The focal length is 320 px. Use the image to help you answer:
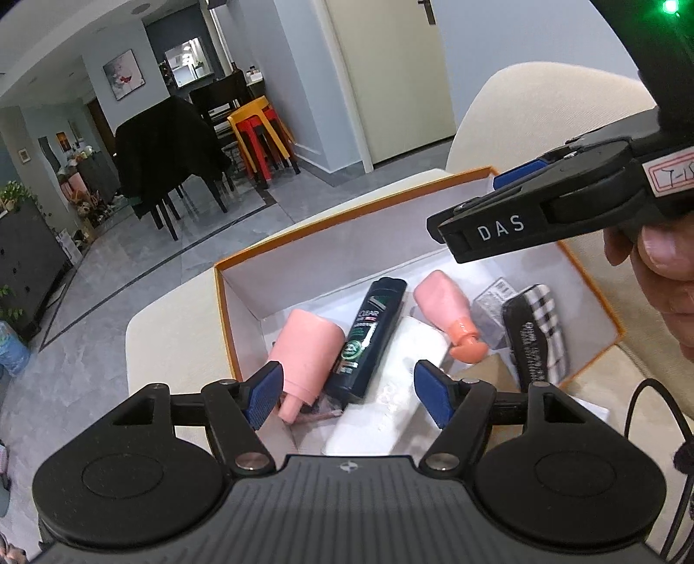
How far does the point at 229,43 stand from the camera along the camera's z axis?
2262mm

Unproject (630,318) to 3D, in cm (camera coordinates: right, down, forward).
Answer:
(32.7, 3.1, 27.8)

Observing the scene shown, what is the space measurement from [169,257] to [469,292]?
73.02 inches

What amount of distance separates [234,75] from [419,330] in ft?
7.761

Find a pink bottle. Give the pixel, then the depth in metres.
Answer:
(306, 352), 0.255 metres

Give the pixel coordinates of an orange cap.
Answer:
[468, 347]

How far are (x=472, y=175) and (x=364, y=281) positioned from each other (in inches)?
6.49

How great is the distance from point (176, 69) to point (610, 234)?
5072 mm

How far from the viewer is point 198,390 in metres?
0.325

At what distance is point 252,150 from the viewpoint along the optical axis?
192.9 cm

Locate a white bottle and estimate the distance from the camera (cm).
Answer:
(390, 390), 27.4 cm

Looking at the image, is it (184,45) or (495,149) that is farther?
(184,45)

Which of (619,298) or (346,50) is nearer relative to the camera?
(619,298)

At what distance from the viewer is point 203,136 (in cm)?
158.9

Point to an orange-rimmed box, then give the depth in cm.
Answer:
(347, 214), 27.9 cm

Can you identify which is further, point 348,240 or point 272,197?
point 272,197

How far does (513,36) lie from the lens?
0.437 metres

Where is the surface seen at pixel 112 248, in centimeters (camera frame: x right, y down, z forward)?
(-212.6, -38.6, 229.9)

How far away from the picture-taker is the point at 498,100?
0.386m

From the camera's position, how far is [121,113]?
288.0 centimetres

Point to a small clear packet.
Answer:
(492, 303)

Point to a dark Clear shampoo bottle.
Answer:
[371, 334]

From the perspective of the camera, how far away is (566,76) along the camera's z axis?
28.8cm
